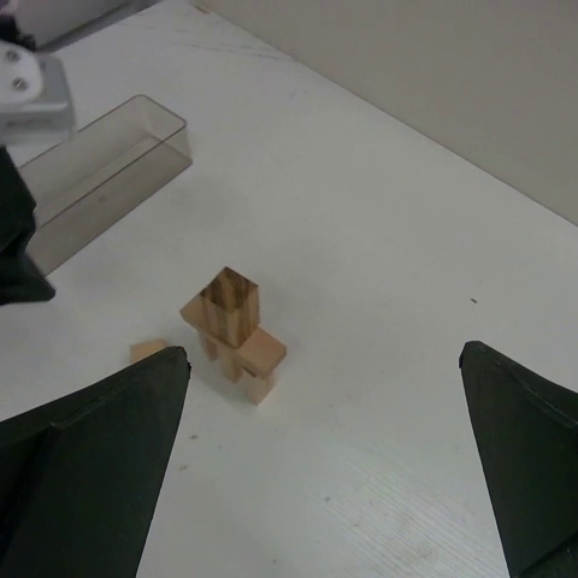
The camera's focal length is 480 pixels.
**Question:** How far forward must the end effector still travel before its fingertips draw even with the small tan wood-block tower seen at x=224, y=313? Answer in millimetres. Answer in JSON.
**Answer:** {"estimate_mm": 120}

**Question:** how much left or right till im lined up with the small tan wood-block tower seen at x=224, y=313
Answer in millimetres. Answer in JSON. Positive means right.
**Answer:** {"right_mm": -75}

